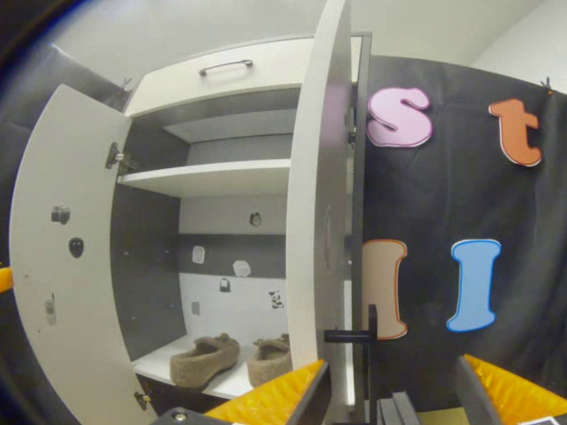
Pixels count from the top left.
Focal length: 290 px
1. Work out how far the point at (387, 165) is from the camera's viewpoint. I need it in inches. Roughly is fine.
The depth is 27 in.
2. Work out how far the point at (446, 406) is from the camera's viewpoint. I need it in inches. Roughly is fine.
The depth is 23 in.
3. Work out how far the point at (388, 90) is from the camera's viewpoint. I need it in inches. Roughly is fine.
The depth is 29 in.
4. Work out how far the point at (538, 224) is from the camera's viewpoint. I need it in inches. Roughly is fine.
The depth is 21 in.
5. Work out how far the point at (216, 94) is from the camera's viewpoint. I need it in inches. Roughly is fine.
The depth is 19 in.
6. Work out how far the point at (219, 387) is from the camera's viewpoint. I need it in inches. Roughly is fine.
The depth is 18 in.
